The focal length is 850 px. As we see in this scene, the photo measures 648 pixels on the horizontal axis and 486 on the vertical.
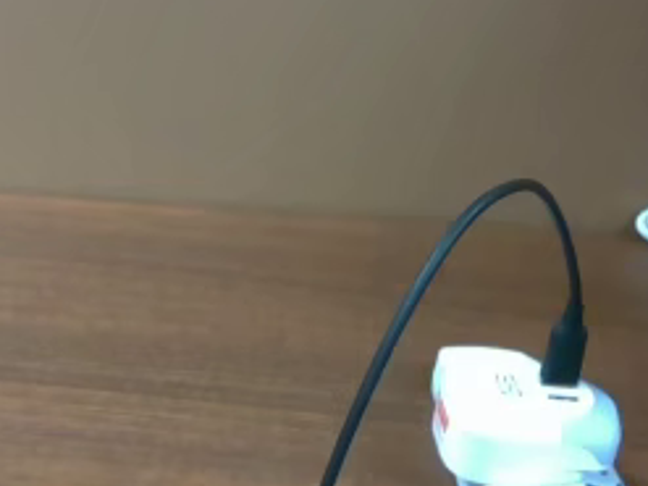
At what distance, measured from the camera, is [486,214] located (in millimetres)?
658

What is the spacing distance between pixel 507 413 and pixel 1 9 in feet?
1.375

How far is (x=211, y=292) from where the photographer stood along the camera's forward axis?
51.3 cm

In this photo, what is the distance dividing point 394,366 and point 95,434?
0.165 metres

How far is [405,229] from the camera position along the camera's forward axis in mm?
625

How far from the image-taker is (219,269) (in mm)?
539

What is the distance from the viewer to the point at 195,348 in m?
0.455

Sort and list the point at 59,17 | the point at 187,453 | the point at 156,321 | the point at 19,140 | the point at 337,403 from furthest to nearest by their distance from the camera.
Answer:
1. the point at 19,140
2. the point at 59,17
3. the point at 156,321
4. the point at 337,403
5. the point at 187,453

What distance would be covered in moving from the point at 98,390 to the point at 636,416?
27.0cm

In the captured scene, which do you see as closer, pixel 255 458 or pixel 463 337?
pixel 255 458

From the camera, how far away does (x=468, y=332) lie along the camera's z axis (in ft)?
1.673

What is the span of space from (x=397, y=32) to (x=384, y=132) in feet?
0.233

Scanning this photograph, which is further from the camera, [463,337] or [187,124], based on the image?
[187,124]

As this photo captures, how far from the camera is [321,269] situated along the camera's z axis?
1.822 ft

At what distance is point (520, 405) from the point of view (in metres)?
0.355

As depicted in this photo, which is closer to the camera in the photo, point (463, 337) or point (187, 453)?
point (187, 453)

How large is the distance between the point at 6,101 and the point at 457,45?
12.46 inches

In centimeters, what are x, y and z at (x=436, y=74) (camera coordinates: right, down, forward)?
(7.5, -11.6, 60.1)

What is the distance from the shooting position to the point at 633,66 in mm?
610

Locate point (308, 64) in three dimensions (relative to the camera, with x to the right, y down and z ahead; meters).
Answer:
(-0.013, -0.123, 0.590)

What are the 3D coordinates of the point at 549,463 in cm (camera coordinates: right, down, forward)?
(8.6, 8.6, 34.9)

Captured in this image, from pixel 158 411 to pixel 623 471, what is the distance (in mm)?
216

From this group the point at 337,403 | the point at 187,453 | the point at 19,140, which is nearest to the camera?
the point at 187,453
